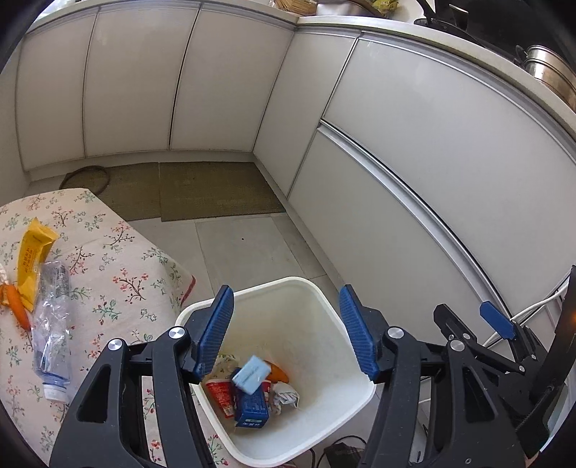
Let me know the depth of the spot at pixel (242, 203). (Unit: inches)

33.8 inches

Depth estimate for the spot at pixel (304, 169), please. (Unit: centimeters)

70.8 centimeters

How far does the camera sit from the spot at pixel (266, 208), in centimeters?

88.7 centimeters

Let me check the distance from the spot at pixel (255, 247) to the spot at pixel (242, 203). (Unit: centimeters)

22.5 centimeters

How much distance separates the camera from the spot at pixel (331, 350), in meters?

0.321 meters

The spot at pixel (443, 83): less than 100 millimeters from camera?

No

